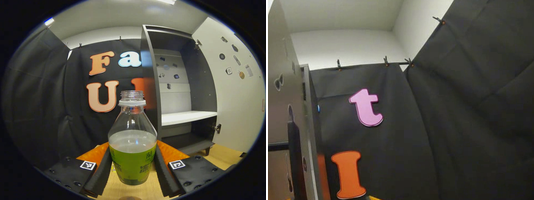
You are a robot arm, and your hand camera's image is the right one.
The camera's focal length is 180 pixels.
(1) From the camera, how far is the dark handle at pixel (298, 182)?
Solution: Around 9.0 centimetres.
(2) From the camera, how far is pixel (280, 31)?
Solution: Around 20.1 centimetres.
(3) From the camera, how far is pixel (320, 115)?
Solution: Around 68.5 centimetres.
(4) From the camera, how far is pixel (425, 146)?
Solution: Around 75.3 centimetres.
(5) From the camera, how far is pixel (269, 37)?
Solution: Around 14.6 centimetres.
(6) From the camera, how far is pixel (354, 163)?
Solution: Around 61.5 centimetres.
